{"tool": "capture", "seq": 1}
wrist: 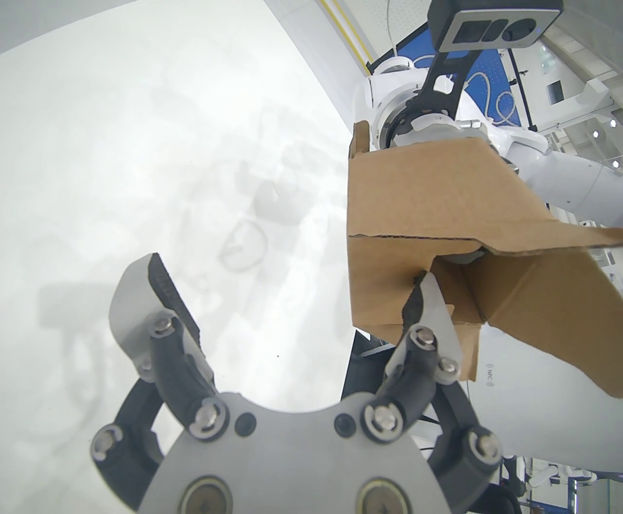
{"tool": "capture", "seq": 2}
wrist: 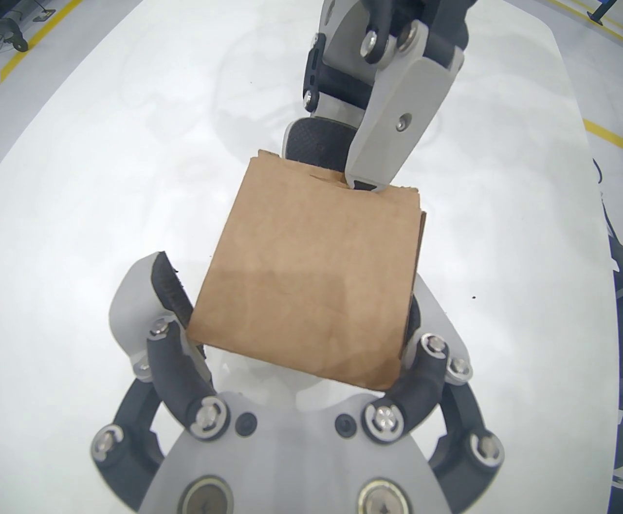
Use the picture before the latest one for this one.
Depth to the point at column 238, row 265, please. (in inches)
12.2 in
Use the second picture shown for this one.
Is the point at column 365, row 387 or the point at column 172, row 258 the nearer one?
the point at column 365, row 387
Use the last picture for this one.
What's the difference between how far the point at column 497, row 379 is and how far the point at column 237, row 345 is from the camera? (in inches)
3.3 in
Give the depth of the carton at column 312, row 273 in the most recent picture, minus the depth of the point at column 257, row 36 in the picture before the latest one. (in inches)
-12.7 in
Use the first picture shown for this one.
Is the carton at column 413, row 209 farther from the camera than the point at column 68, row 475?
no
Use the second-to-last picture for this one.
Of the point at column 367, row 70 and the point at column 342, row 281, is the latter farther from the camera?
no
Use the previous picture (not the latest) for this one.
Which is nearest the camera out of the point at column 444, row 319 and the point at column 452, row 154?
the point at column 444, row 319
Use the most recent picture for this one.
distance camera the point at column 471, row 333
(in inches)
6.8 in
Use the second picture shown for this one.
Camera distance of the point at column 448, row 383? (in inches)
3.0 in
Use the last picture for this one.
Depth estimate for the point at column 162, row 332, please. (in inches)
2.9 in
